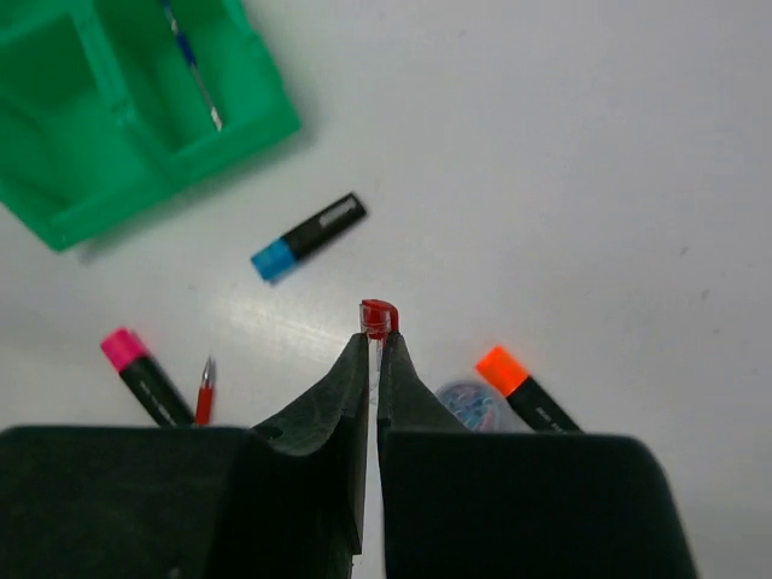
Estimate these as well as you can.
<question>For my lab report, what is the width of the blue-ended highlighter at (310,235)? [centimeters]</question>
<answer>Maybe 2.7 cm.</answer>
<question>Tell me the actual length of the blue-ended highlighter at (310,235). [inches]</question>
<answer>Around 4.1 in, longest side.</answer>
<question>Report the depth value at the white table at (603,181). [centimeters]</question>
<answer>Close to 39.2 cm.</answer>
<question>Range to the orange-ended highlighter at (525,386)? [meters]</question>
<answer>0.343 m, roughly.</answer>
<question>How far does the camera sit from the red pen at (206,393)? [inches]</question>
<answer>Roughly 15.0 in from the viewpoint.</answer>
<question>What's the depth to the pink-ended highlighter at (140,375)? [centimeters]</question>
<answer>The depth is 38.0 cm.</answer>
